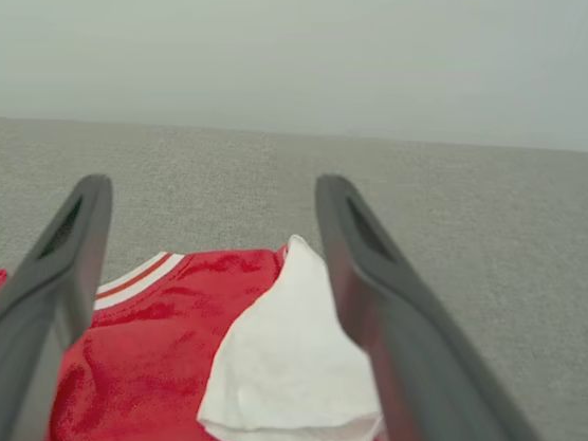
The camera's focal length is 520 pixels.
**camera to pixel (139, 67) distance pls
Report lengths in cm.**
62.7 centimeters

**So how far away from us is the white sleeve at (288, 389) in this picture in cm?**
23.5 centimeters

**What's the distance to pixel (2, 185) from the camera position in cm?**
38.9 centimeters

**Find the distance between pixel (130, 134) and the camera. Report lengths in cm.**
47.6 centimeters

**Give me the direct distance from pixel (566, 233) to pixel (187, 63). Report lengths in cm.**
44.3 centimeters

**Next, the distance between pixel (130, 134) and the white sleeve at (288, 389). Report lengths in cm.**
32.5 centimeters

**From where this photo was taken, how far away is pixel (150, 291) in cm?**
28.9 centimeters

**Tell me if pixel (421, 74) is beyond 100 centimeters from the camera. True or false?**
false

